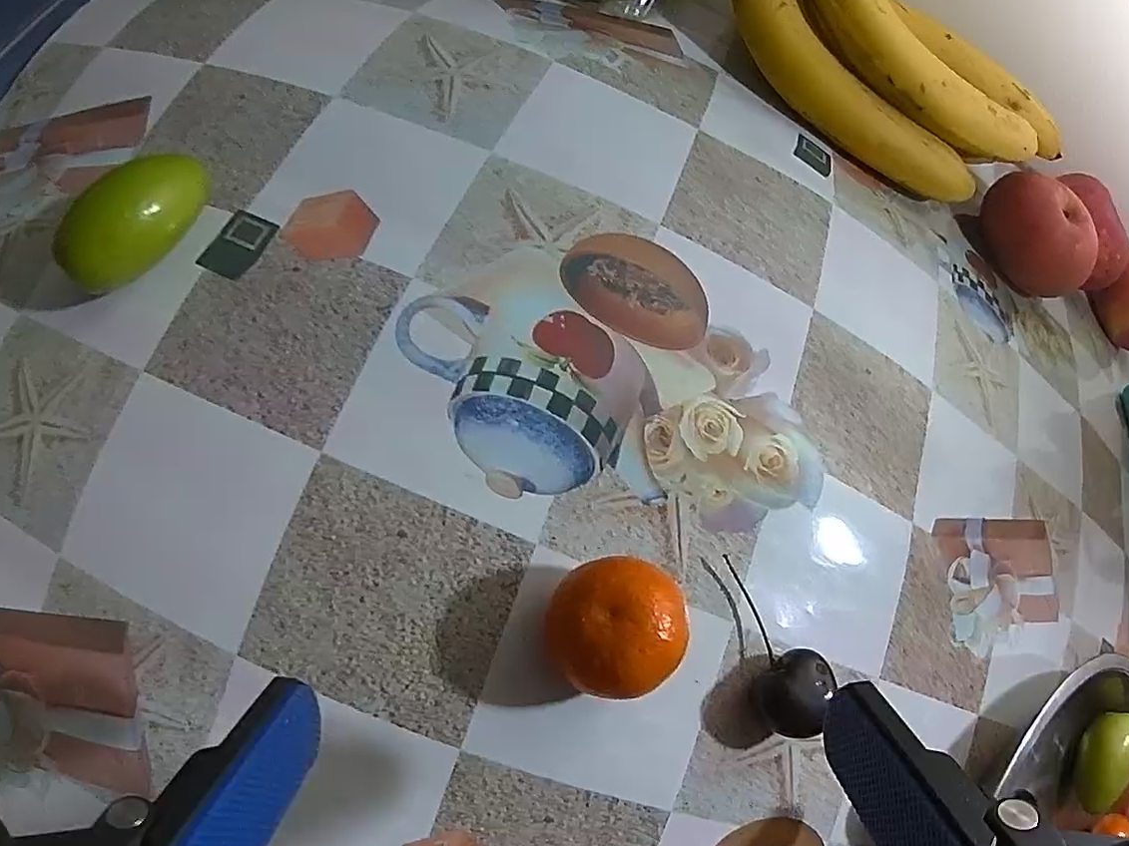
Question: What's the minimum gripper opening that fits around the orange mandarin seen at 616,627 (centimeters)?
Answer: Around 3.7 centimeters.

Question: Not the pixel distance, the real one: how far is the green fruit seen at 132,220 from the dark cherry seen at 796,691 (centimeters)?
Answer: Around 24.2 centimeters.

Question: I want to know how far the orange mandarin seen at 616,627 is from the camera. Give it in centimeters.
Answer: Around 14.4 centimeters.

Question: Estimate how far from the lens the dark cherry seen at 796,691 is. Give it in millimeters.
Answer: Around 167 millimeters.

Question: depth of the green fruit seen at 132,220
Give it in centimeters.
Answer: Around 13.2 centimeters.

